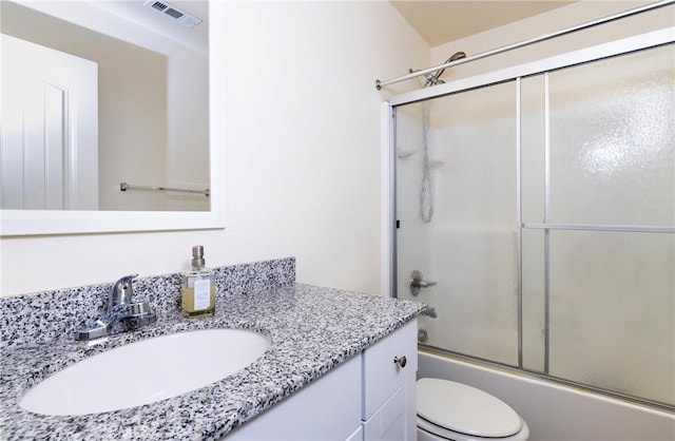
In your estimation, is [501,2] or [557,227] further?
[501,2]

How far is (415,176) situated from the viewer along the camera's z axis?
190 cm

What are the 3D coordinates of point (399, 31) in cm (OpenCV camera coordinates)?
(37, -115, 202)

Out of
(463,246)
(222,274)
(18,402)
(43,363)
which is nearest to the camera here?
(18,402)

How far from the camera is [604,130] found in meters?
1.45

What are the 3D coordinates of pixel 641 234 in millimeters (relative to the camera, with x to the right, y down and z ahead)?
(1274, 60, 1399)

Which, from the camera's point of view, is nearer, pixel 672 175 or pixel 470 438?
pixel 470 438

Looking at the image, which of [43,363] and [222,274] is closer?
[43,363]

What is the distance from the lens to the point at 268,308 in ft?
2.75

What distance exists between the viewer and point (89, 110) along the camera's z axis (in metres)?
0.77

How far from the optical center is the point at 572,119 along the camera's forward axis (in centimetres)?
152

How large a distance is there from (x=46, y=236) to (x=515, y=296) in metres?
1.78

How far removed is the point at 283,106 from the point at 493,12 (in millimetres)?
1643

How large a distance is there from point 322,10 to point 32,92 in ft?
3.59

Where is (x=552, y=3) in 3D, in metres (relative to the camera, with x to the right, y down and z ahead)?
(1.25, -1.26, 1.95)

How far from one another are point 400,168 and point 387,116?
0.29 metres

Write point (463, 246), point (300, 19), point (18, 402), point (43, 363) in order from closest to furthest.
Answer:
1. point (18, 402)
2. point (43, 363)
3. point (300, 19)
4. point (463, 246)

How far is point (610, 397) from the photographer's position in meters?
1.30

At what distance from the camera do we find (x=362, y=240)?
5.47 feet

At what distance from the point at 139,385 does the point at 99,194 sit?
43 centimetres

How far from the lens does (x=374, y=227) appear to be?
1.78 m

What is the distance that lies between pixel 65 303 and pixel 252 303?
1.29ft

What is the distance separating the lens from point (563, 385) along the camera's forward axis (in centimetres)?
139
